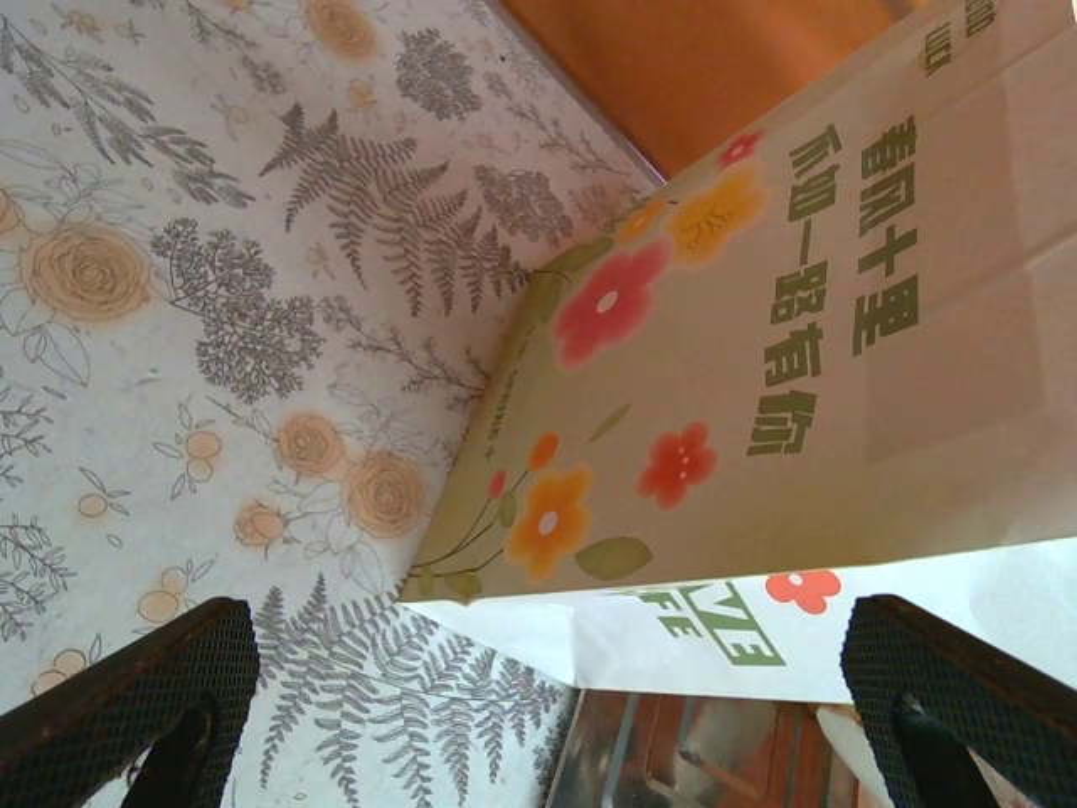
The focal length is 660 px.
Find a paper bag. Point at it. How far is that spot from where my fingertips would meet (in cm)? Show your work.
Where the fingertips would meet: at (551, 628), depth: about 9.6 cm
Paper bag: at (776, 403), depth: about 17.8 cm
Ahead = object depth - fingertip depth = 17.8 - 9.6 = 8.2 cm
Right of the fingertips: about 6.3 cm
Down from the fingertips: about -3.3 cm
Straight-line distance = sqrt(ahead^2 + right^2 + down^2) = sqrt(8.2^2 + 6.3^2 + (-3.3)^2) = 10.9 cm
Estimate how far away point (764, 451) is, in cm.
17.3
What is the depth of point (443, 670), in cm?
29.6
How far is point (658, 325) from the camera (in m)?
0.243
